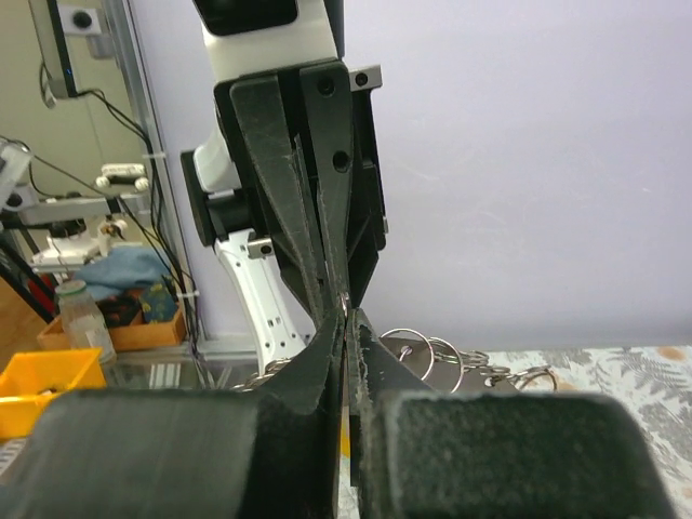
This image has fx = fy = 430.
<question>camera to the spot at 9,282 distance pls
(a) 139.0 centimetres
(b) 222.2 centimetres
(c) 355.2 centimetres</question>
<answer>(a) 139.0 centimetres</answer>
<question>Does the spot at 228,51 appear closer to the camera than the spot at 406,82 in this picture?
(a) Yes
(b) No</question>
<answer>(a) Yes</answer>
<question>Find the distance between the spot at 271,180 and the camera.
(a) 18.3 centimetres
(b) 11.5 centimetres</question>
<answer>(a) 18.3 centimetres</answer>
<question>Estimate the distance between the camera and the spot at 589,319.
(a) 48.2 centimetres
(b) 82.4 centimetres
(c) 141.0 centimetres</question>
<answer>(b) 82.4 centimetres</answer>
<question>The spot at 240,48 is how far from the camera?
(a) 17.5 centimetres
(b) 9.3 centimetres</question>
<answer>(a) 17.5 centimetres</answer>
